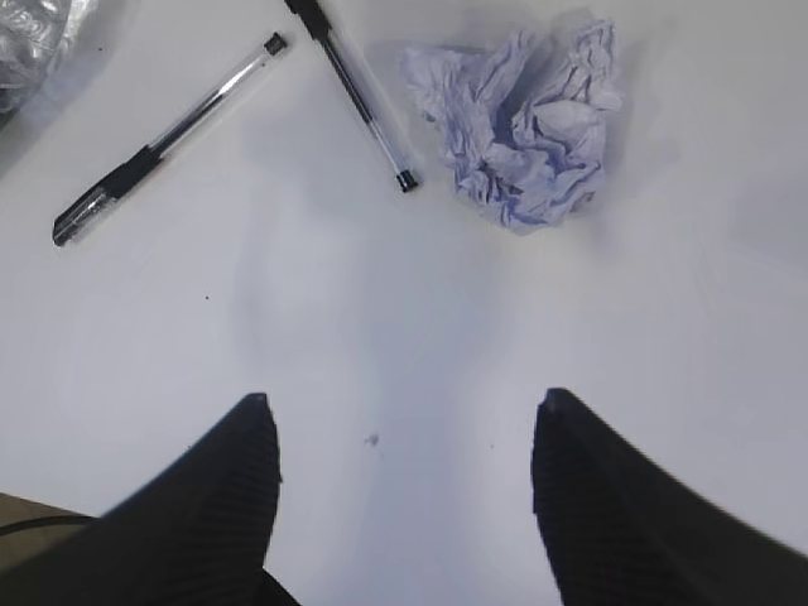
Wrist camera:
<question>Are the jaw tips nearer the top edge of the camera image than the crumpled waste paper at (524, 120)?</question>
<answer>No.</answer>
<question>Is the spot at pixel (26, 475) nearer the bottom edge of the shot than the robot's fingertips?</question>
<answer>Yes.</answer>
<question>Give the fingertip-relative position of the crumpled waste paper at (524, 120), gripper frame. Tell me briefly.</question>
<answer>5.5 centimetres right, 2.7 centimetres up and 16.1 centimetres forward in the hand's frame.</answer>
